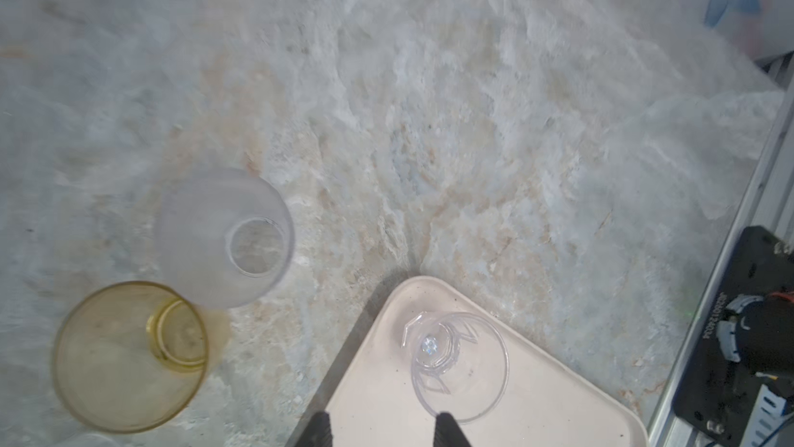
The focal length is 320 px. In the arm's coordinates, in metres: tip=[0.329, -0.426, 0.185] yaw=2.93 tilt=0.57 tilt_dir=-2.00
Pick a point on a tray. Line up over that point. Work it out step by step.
Tray: at (558, 444)
Spot straight below the gripper: (357, 328)
Offset right in the picture ≈ 0.174 m
Offset up in the picture ≈ -0.097 m
Picture right, in the arm's axes = (cos(yaw), sin(yaw)) = (cos(2.93), sin(2.93)) = (-0.978, 0.210)
Picture up, in the arm's axes = (-sin(yaw), cos(yaw)) = (-0.210, -0.978)
Move = offset right × picture right + offset up × picture up = 0.174 × (-0.978, 0.210) + (-0.097) × (-0.210, -0.978) = (-0.150, 0.131) m
Target = tip + move = (0.329, -0.426) + (-0.150, 0.131) = (0.179, -0.295) m
Distance to move = √((-0.150)² + 0.131²) = 0.199 m
Already lined up (within 0.02 m)? 0.199 ≥ 0.02, so no
